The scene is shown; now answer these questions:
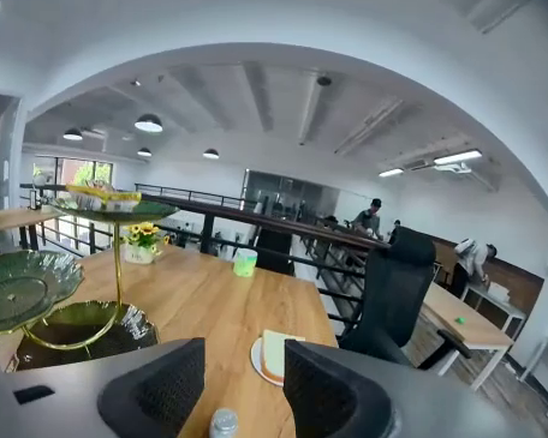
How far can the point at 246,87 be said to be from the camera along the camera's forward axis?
3893 mm

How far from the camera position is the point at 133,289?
0.432m

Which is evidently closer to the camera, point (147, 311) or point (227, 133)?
point (147, 311)

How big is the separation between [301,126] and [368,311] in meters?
5.883

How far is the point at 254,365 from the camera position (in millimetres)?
305

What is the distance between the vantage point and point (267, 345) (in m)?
0.350

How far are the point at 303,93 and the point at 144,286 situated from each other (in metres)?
4.739

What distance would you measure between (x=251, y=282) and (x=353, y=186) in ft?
22.623

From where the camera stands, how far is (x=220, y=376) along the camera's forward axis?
259 millimetres

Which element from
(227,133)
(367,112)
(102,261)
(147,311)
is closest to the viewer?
(147,311)

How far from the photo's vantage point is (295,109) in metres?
4.735

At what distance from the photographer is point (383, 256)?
88.1 cm

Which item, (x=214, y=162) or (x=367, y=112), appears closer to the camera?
(x=367, y=112)

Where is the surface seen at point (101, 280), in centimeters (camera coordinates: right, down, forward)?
(-57.0, 18.5, 41.4)

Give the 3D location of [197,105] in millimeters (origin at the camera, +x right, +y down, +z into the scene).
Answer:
(-2003, -3332, 4585)

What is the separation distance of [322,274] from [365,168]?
537.2cm

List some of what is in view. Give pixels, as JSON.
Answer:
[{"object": "green tiered dish stand", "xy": [5, 291]}]

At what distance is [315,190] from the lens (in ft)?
22.620
